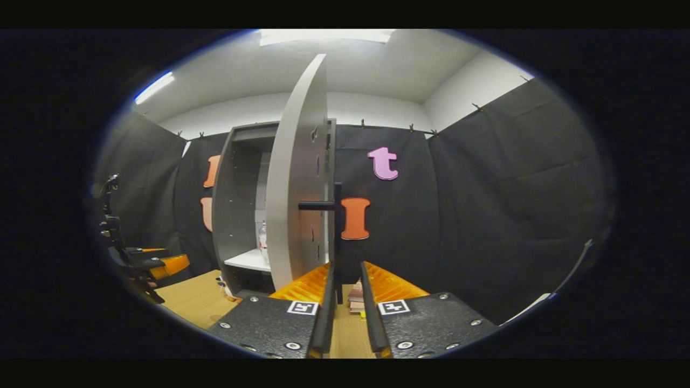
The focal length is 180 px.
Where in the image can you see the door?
[296, 178]

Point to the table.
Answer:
(199, 302)

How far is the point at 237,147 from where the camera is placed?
581 mm

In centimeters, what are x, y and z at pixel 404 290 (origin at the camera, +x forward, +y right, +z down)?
(8.7, 3.6, 6.5)

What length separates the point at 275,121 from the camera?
58.8 cm

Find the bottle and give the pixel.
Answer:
(263, 237)

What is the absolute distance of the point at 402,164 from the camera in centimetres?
114.9

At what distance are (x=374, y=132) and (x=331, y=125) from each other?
745 mm

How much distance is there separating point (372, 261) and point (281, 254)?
1.006m

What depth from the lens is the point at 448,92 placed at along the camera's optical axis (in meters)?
1.527

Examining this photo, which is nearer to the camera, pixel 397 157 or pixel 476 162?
pixel 476 162

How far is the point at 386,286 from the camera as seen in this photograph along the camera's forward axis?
0.096 metres

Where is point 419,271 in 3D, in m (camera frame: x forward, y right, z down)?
(1.002, 0.502, 0.571)

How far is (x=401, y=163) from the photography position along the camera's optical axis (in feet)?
3.774

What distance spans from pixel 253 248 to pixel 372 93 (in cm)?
257.3

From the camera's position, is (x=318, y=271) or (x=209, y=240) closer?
(x=318, y=271)

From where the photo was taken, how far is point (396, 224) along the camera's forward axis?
3.467 ft

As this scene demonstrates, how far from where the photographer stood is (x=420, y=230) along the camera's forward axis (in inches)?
41.80

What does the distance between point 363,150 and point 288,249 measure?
1.138 m

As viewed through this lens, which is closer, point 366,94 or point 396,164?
point 396,164
